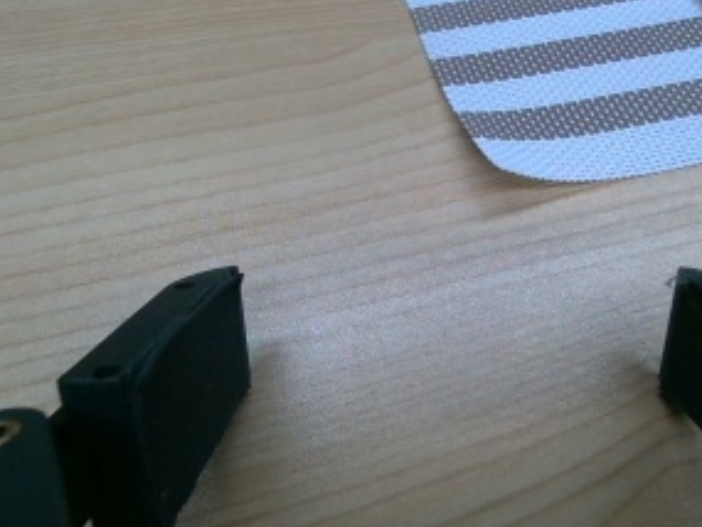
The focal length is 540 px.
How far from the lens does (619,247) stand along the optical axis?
0.111 m

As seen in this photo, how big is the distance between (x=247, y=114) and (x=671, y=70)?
0.364 feet

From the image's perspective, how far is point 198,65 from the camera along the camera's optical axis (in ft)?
0.483

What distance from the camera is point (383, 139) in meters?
0.130

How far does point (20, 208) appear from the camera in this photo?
129 millimetres

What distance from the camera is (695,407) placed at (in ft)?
0.258

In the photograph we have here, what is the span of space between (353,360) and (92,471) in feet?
0.168

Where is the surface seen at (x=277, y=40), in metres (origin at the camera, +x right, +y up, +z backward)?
(-0.020, 0.061, -0.150)

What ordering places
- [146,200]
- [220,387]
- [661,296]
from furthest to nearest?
[146,200], [661,296], [220,387]

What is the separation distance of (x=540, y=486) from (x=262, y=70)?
119 mm

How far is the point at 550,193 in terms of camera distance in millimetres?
119

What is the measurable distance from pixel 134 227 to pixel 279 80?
0.174 feet

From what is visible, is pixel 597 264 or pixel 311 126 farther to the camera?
pixel 311 126

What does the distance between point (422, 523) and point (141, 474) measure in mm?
49

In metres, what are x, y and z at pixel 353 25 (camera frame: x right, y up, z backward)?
(0.001, 0.067, -0.151)

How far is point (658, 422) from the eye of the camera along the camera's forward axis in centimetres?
9.3

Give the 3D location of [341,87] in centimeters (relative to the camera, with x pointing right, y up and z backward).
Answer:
(-0.2, 4.6, -14.0)

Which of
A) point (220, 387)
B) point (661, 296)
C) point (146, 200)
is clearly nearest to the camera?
point (220, 387)

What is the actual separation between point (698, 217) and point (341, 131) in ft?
0.280

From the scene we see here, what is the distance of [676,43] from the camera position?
0.453 ft

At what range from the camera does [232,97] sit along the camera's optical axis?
0.141m

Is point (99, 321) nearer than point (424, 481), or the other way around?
point (424, 481)

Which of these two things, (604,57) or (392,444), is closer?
(392,444)
